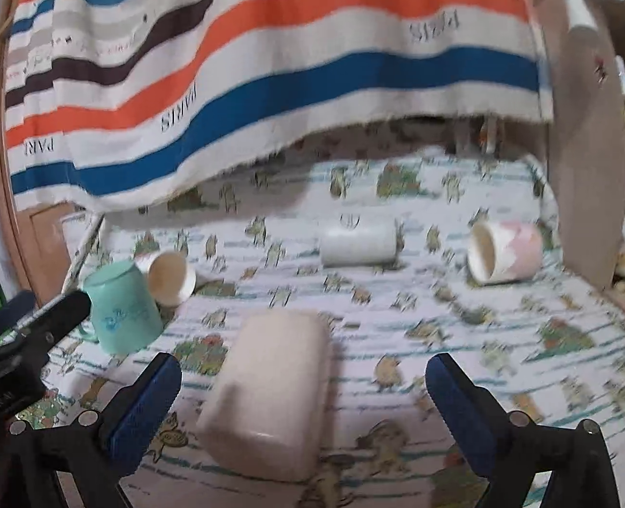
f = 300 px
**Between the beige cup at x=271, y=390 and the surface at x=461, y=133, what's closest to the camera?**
beige cup at x=271, y=390

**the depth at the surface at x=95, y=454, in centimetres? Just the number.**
4.6

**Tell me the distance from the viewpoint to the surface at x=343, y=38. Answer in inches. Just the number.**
13.8

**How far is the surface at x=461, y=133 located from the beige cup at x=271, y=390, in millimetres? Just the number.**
497

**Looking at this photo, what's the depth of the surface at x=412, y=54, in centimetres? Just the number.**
40.7

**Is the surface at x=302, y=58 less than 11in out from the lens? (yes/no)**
No

